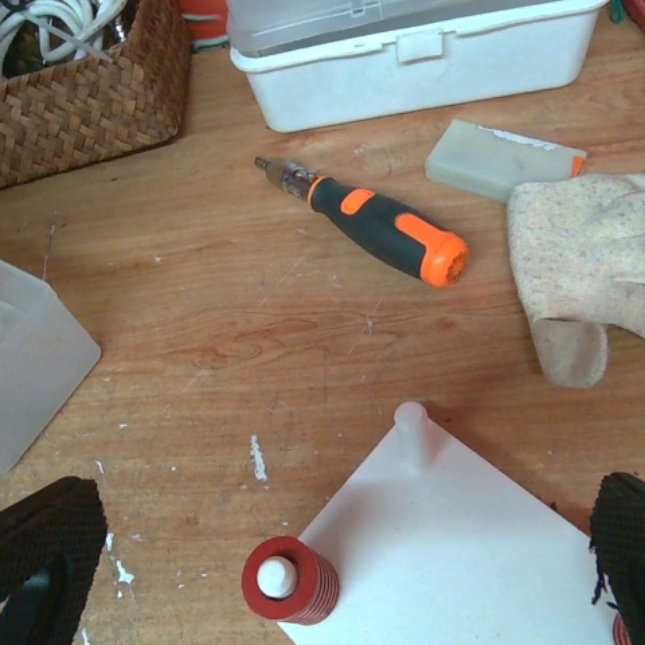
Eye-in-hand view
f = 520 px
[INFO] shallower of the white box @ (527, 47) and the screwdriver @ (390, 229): The screwdriver.
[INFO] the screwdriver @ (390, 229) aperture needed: 0.032 metres.
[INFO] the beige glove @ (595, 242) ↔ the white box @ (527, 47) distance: 0.162 metres.
